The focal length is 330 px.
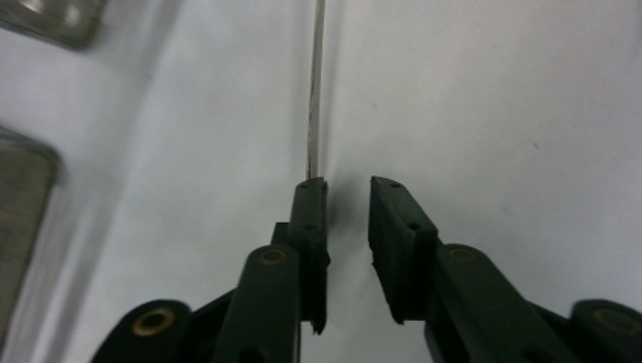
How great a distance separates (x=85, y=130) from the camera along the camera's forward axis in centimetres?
12.5

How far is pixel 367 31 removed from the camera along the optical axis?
11.0 cm

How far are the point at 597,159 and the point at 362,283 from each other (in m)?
0.087

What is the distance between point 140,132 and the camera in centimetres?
12.3

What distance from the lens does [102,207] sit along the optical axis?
12.8 cm

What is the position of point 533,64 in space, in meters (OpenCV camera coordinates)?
(0.068, -0.038, 0.105)

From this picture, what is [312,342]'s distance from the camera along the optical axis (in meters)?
0.123

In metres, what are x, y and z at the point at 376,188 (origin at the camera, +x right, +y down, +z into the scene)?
(0.015, 0.002, 0.090)

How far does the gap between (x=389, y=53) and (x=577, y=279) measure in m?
0.099

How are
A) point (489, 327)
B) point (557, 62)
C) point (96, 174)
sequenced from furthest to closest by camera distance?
point (96, 174)
point (557, 62)
point (489, 327)

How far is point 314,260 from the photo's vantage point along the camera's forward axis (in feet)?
0.230

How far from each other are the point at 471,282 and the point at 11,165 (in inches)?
5.68

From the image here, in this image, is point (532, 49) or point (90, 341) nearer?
point (532, 49)

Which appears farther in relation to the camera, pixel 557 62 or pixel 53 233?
pixel 53 233

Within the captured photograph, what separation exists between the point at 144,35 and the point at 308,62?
6.1cm

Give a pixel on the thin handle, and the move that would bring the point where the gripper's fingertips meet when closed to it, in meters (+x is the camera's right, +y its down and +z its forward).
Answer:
(314,91), offset (-0.012, -0.039, 0.000)

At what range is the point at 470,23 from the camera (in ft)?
0.347

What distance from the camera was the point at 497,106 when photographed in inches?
4.23
